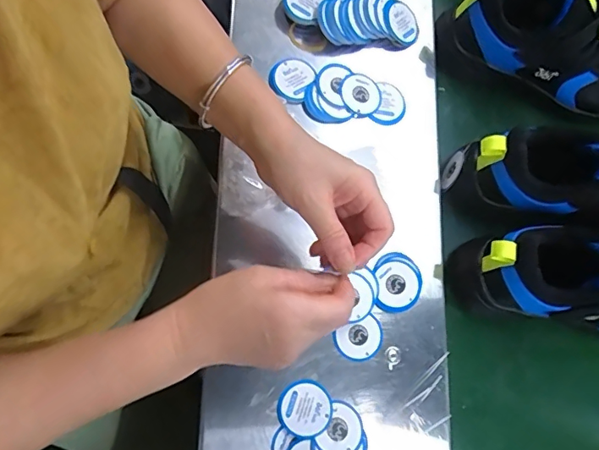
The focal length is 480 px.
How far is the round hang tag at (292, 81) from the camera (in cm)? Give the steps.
Edge pixels: (302, 60), (282, 98)
Actual size ≈ 4.7 cm
Size in pixels = √((302 − 282)² + (98 − 60)²) = 43 px
Distance = focal length × actual size / size in pixels = 480 × 4.7 / 43 = 52.5 cm
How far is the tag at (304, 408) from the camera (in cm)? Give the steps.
Edge pixels: (304, 380), (304, 437)
Actual size ≈ 5.4 cm
Size in pixels = 437 − 380 = 57 px
Distance = focal length × actual size / size in pixels = 480 × 5.4 / 57 = 45.5 cm
